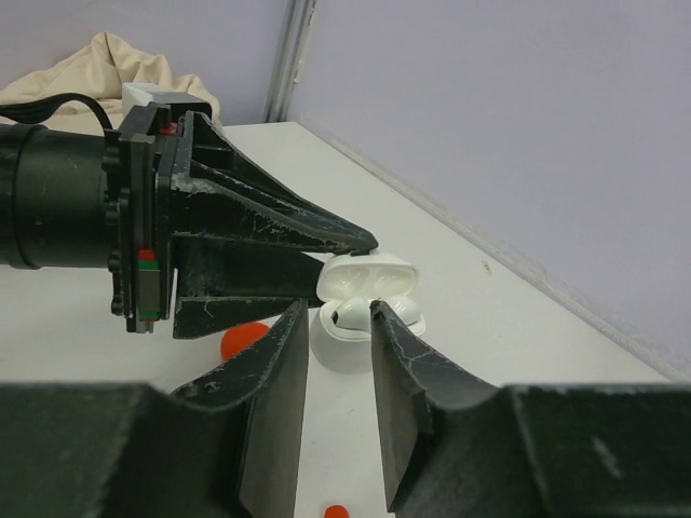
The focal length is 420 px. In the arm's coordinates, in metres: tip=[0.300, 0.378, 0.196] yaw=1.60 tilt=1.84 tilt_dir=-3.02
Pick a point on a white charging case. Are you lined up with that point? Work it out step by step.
White charging case: at (374, 283)
Going straight down, the gripper lands at: (329, 333)
Error right in the picture ≈ 0.016 m
Error up in the picture ≈ 0.024 m
Picture right, in the arm's axes = (cos(yaw), sin(yaw)) = (cos(1.60), sin(1.60)) = (-0.029, 1.000)
Picture up, in the arm's axes = (-sin(yaw), cos(yaw)) = (-1.000, -0.029)
Move = error right * picture right + error up * picture up = 0.016 * (-0.029, 1.000) + 0.024 * (-1.000, -0.029) = (-0.024, 0.015) m
Target = tip + move = (0.300, 0.378) + (-0.024, 0.015) = (0.276, 0.393) m
Distance to move = sqrt((-0.024)^2 + 0.015^2) = 0.028 m
Lined up (within 0.02 m)? 0.028 >= 0.02, so no
